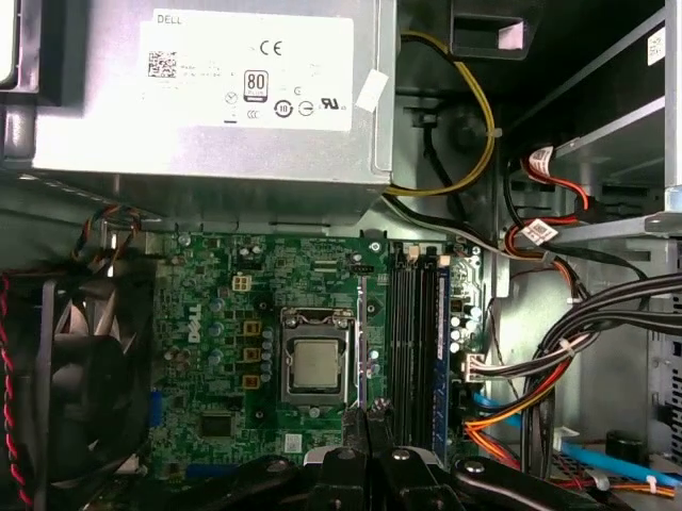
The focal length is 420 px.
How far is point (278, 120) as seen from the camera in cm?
15.5

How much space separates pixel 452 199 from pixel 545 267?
8.8 centimetres

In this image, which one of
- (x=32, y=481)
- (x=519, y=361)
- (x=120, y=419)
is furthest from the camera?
(x=519, y=361)

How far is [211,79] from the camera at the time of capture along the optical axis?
0.153m

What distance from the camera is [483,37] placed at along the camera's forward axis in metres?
0.166

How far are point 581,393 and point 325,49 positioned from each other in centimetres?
31.0

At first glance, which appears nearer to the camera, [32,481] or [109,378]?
[32,481]

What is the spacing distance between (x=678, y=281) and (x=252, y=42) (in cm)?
23.9

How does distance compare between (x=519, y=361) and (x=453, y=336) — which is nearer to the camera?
(x=453, y=336)

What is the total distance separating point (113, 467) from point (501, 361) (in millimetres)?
239

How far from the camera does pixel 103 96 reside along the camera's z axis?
0.495 feet

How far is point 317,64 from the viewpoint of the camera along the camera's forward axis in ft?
0.511

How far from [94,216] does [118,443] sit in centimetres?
11.4

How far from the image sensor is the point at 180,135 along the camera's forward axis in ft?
0.501

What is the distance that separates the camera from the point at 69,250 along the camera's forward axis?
0.694 ft

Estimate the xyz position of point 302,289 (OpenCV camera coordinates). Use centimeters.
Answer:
(-2.6, 1.9, 29.5)

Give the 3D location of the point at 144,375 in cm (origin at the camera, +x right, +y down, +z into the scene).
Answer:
(-11.1, 6.5, 23.8)

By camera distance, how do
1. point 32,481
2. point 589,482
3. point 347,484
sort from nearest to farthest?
point 347,484
point 32,481
point 589,482

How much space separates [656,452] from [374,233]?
0.276 m

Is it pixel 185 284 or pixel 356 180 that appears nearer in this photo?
pixel 356 180

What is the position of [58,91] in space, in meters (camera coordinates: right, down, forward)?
(-0.100, -0.061, 0.148)

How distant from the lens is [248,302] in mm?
293

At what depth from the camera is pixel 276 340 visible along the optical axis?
11.53 inches
